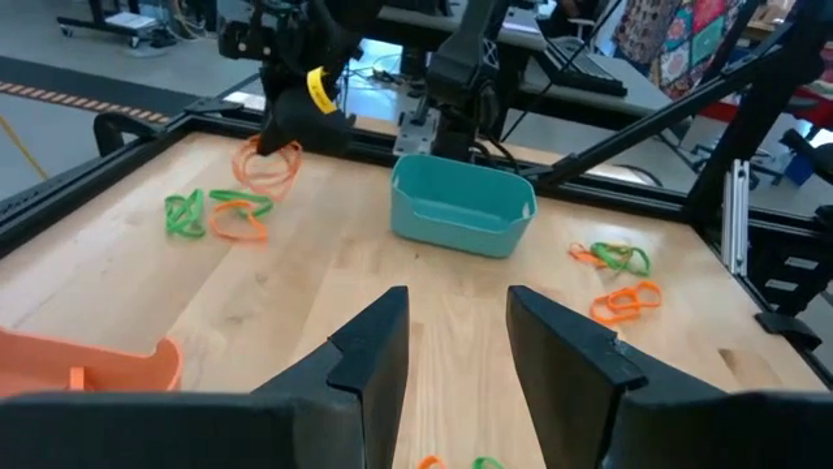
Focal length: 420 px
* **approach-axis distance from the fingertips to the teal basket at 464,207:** 39.8 cm.
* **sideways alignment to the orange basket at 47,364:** 23.3 cm left.
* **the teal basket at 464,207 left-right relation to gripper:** Right.
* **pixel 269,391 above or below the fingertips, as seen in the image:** Below.
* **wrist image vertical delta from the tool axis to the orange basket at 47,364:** 10.0 cm down.
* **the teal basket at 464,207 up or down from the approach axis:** Down.
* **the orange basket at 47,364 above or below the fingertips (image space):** Below.
